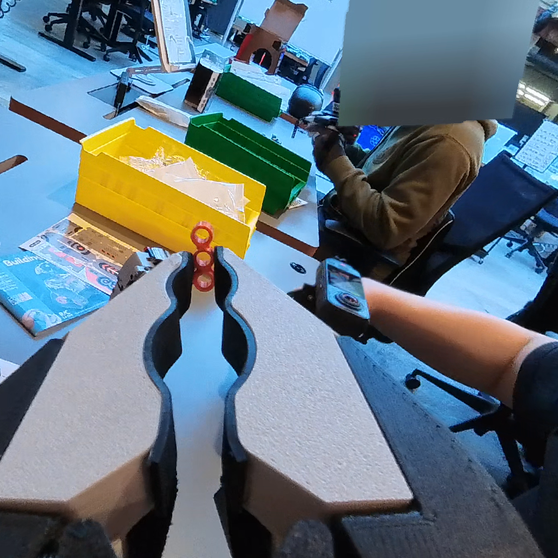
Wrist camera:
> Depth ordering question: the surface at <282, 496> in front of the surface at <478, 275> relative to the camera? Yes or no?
yes
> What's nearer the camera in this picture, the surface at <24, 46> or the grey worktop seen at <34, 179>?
the grey worktop seen at <34, 179>
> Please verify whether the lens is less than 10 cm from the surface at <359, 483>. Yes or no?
yes
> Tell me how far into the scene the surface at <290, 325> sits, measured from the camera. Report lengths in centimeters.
approx. 10.1 cm
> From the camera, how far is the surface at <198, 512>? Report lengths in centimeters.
approx. 37.2 cm
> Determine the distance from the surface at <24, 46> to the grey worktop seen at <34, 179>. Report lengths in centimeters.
approx. 378.6 cm
